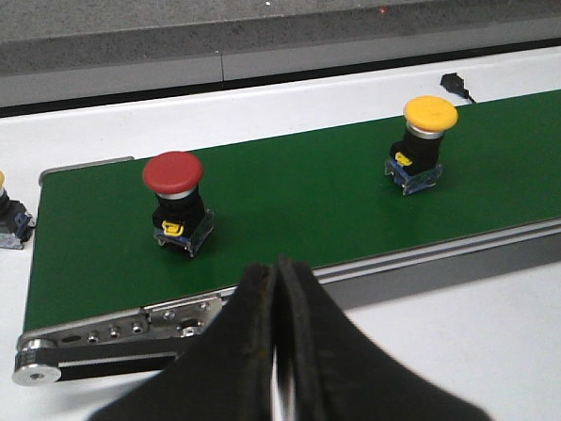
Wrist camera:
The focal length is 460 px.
How far is the red button at (176, 201) from where the picture was taken in inches? Digits only.
11.8

Which object, the spot at (424, 212) or the spot at (111, 21), has more distance to the camera?
spot at (111, 21)

How far into the scene is the yellow button at (423, 141), counting from the camera in inches? Digits only.
13.4

whats closer to the camera the spot at (191, 5) or the spot at (420, 372)
spot at (420, 372)

What depth does the camera see the spot at (44, 212) at in inches? Digits only.
14.5

